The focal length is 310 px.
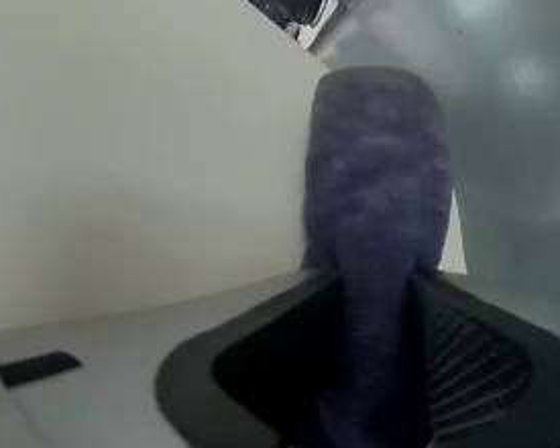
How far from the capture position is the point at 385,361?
114mm

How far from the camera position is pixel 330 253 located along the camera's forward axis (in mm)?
115

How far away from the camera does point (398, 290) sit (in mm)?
108

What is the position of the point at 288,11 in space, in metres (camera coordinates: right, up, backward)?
(-0.010, 0.846, -1.062)

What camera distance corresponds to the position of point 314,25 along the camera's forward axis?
1125 millimetres

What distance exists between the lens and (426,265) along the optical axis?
105 millimetres

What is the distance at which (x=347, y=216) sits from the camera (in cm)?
11.1

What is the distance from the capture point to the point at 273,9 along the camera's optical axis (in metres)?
1.059

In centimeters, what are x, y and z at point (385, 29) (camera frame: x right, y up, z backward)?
(22.4, 43.1, -56.5)

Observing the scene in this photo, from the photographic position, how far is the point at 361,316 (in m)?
0.114

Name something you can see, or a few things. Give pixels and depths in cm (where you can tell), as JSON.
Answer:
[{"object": "cloth", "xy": [373, 216], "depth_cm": 10.7}, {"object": "bin wall", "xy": [62, 96]}]
